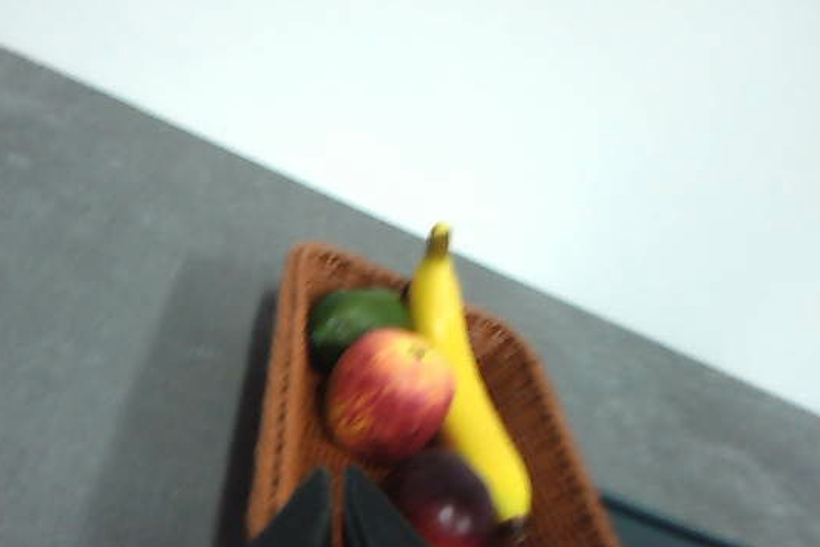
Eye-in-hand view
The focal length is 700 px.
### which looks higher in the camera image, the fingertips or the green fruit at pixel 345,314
The green fruit at pixel 345,314 is higher in the camera image.

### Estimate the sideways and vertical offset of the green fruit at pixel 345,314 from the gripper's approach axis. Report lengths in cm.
To line the gripper up with the green fruit at pixel 345,314 in its own frame, it should move 0.4 cm to the right and 7.7 cm down.

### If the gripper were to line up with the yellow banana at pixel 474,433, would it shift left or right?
Right, that's it.

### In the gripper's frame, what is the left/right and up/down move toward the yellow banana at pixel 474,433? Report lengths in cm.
You'd move 7.9 cm to the right and 13.4 cm down.

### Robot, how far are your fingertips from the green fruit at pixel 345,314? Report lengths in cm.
It measures 31.0 cm.

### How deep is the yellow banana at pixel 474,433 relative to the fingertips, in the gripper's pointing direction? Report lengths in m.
0.254 m or so.

